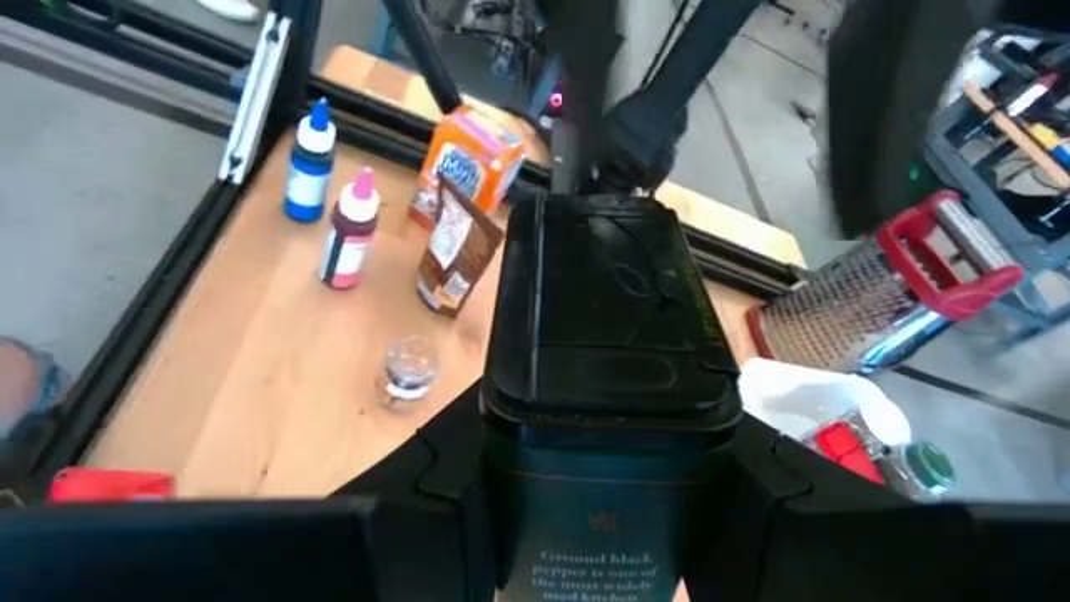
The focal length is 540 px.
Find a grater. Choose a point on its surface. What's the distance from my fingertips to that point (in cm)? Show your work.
Where the fingertips would meet: pixel (584, 390), depth ≈ 10.9 cm
Grater: pixel (881, 300), depth ≈ 55.8 cm
Forward = object depth − fingertip depth = 55.8 − 10.9 = 44.9 cm
Right of the fingertips ≈ 35.3 cm
Down from the fingertips ≈ -1.7 cm
Distance = √(forward² + right² + down²) = √(44.9² + 35.3² + (-1.7)²) = 57.1 cm
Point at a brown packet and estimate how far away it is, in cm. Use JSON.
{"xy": [465, 234], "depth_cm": 43.8}
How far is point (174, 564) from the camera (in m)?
0.034
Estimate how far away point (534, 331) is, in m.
0.074
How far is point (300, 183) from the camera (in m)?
0.455
